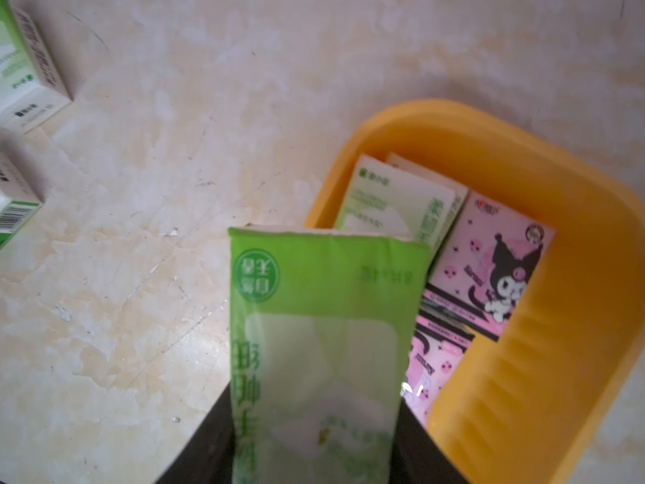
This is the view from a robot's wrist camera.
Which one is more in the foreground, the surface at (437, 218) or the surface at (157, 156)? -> The surface at (437, 218).
